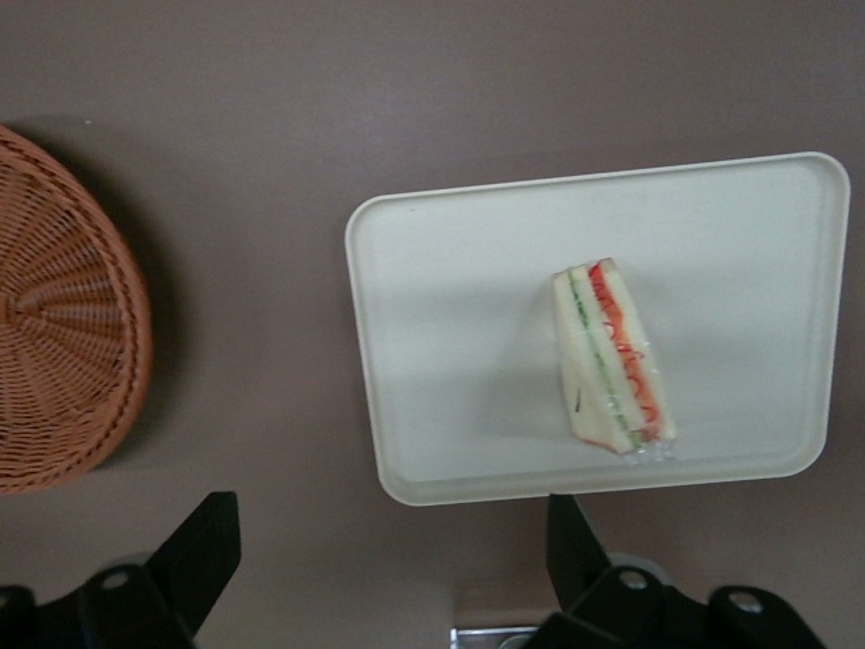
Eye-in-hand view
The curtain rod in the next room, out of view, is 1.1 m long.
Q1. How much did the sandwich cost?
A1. I can't tell the sandwich's price from the photo.

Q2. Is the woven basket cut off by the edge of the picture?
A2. Yes, on the left

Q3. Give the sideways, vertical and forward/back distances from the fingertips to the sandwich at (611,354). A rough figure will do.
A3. right: 5 in, up: 0 in and forward: 8 in

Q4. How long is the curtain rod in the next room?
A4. The curtain rod is 1.1 m long.

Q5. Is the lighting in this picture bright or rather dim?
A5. Rather dim

